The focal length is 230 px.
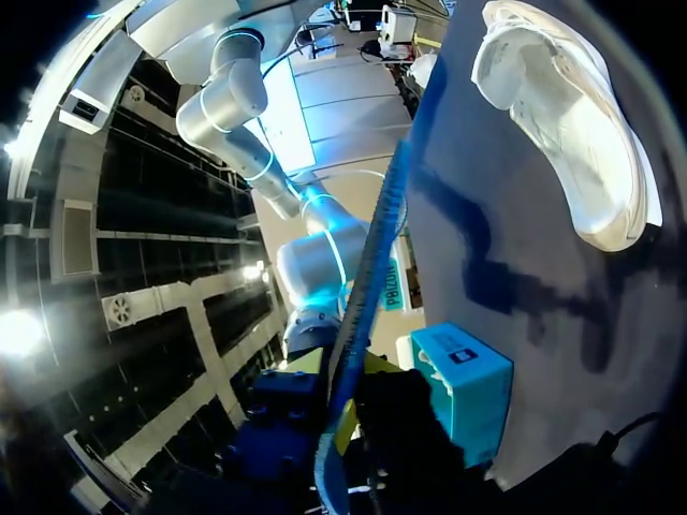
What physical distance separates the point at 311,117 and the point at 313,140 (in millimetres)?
282

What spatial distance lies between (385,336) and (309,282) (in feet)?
7.601

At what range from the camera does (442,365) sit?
414 millimetres

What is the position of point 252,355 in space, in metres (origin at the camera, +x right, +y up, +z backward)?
(-2.747, -2.875, -6.237)

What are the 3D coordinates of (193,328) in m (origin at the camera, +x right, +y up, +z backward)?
(-3.543, -1.583, -4.445)

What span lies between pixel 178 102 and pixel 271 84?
502.5 cm

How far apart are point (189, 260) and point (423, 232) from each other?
18.445ft

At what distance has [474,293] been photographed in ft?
1.546

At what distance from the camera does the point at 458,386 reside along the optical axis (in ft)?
1.048

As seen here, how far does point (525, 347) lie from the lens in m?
0.279

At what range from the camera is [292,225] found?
2.178m

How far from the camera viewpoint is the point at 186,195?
15.449 feet

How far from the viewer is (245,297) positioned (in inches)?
254.94

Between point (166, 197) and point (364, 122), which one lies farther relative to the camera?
point (166, 197)

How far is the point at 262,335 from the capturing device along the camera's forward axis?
22.476 feet

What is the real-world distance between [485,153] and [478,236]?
0.177 m

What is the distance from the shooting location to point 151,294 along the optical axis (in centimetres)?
350.8

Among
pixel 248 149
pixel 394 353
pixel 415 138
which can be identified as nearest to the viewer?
pixel 248 149

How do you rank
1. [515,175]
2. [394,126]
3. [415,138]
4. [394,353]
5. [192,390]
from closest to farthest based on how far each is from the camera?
[515,175]
[415,138]
[394,126]
[394,353]
[192,390]

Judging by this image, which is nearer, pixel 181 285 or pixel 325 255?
pixel 325 255

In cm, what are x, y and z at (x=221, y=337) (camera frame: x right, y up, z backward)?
(-319.8, -199.1, -522.7)

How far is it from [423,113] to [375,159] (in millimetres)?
1661

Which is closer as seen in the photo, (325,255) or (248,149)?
(325,255)
